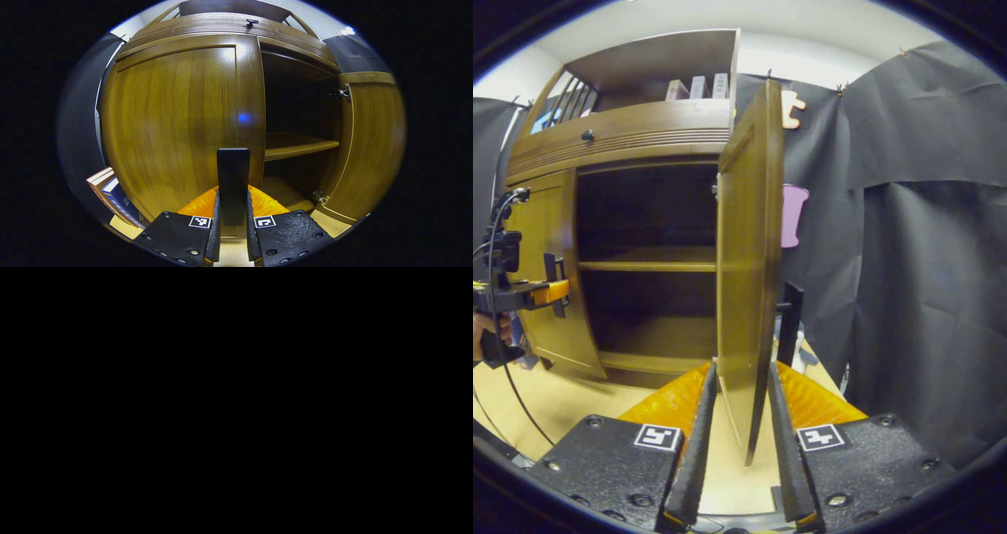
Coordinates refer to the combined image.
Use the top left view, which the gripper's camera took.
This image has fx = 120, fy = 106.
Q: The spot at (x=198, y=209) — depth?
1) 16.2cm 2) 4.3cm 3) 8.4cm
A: 3
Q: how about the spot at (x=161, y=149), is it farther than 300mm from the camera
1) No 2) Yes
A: 1
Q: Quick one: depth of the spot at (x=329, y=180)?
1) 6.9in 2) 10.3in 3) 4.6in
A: 2
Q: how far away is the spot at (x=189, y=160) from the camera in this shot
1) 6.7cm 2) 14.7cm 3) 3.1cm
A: 2
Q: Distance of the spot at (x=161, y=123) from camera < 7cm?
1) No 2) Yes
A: 1
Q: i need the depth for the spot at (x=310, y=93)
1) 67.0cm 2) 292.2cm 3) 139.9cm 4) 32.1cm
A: 4
